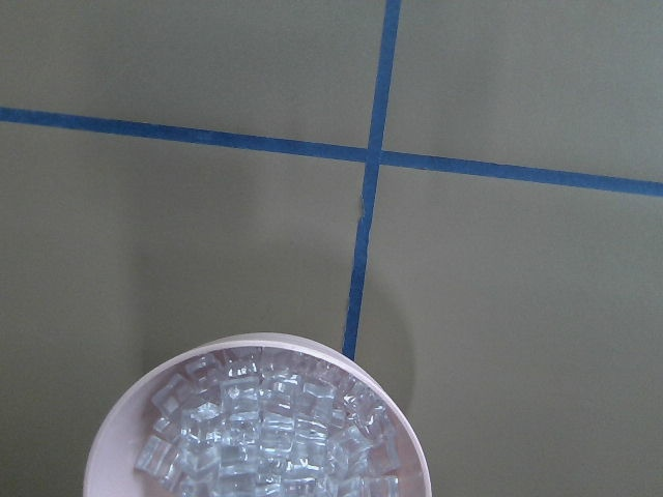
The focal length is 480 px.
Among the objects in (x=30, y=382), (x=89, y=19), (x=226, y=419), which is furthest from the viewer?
(x=30, y=382)

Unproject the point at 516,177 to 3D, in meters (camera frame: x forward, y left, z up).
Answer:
(0.348, -0.134, 0.050)

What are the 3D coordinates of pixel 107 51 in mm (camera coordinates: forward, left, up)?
(335, 158, 137)

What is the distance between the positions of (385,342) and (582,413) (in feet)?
0.544

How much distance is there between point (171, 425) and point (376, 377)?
0.494 feet

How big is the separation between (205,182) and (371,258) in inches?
5.24

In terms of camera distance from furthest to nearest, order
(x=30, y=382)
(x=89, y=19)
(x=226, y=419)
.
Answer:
(x=30, y=382) → (x=89, y=19) → (x=226, y=419)

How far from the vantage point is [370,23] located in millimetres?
333

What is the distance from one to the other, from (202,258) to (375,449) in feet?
0.594

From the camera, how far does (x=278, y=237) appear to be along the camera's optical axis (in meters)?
0.354

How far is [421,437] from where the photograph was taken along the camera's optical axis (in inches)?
14.78

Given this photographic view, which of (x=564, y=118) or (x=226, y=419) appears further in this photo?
(x=564, y=118)

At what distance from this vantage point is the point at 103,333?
0.362 metres

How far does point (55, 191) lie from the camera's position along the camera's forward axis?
348 mm

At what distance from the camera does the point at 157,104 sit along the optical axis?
1.115 feet

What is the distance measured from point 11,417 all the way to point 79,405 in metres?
0.055

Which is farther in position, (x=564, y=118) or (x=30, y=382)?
(x=30, y=382)

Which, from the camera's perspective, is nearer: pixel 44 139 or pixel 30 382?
pixel 44 139

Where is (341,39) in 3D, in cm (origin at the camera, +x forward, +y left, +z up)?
(33.5, -0.6, 14.5)

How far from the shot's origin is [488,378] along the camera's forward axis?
37.0cm

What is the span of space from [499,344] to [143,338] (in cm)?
27.1

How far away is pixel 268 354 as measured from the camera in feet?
0.995

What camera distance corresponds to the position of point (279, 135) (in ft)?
1.127
